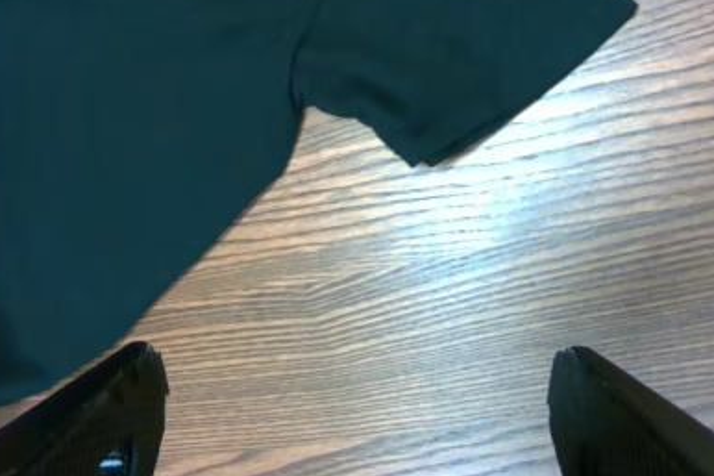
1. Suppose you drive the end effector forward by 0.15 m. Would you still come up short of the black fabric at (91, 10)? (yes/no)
Yes.
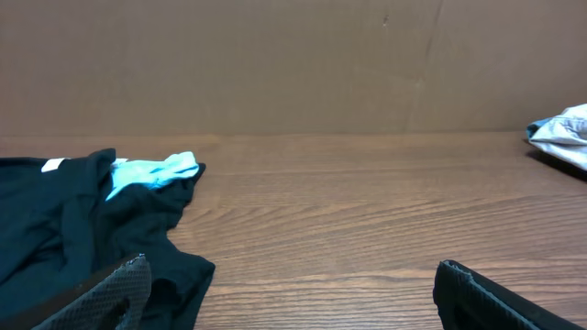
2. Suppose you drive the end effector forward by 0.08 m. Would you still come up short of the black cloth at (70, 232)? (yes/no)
Yes.
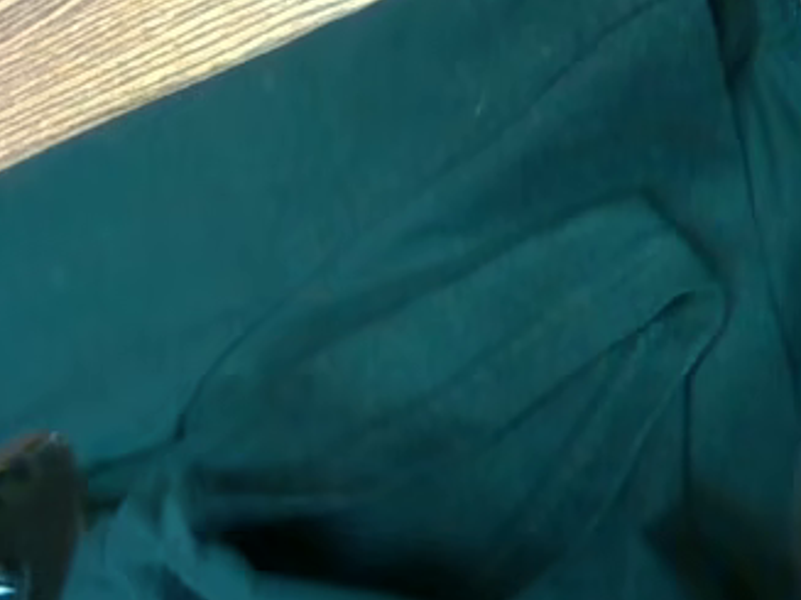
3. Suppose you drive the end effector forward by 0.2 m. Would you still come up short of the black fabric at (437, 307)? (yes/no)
No.
